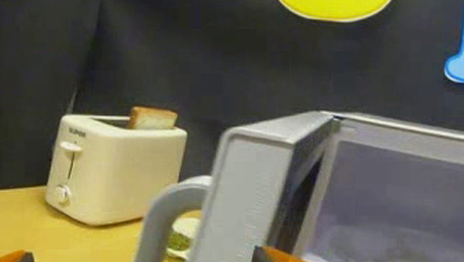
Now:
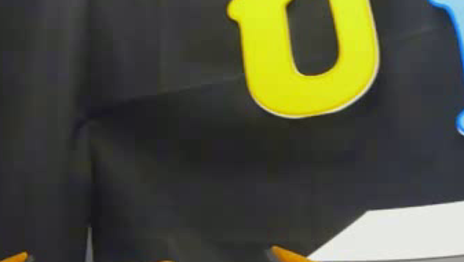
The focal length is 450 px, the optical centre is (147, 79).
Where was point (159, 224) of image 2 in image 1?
[148, 86]
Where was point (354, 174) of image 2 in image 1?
[341, 81]
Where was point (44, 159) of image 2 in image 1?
[55, 4]
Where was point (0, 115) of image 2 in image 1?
out of view
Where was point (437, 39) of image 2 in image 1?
out of view
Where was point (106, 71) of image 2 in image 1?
out of view
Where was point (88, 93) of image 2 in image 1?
out of view
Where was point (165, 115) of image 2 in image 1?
out of view
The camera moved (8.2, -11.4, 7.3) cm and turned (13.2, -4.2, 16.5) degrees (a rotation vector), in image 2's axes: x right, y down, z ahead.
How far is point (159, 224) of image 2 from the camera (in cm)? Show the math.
Same point in image 1: (148, 86)
Lens distortion: too large to triangulate
Estimated depth ≈ 96.0 cm
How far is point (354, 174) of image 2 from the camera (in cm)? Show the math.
Same point in image 1: (341, 81)
Lens distortion: too large to triangulate
Estimated depth ≈ 67.3 cm
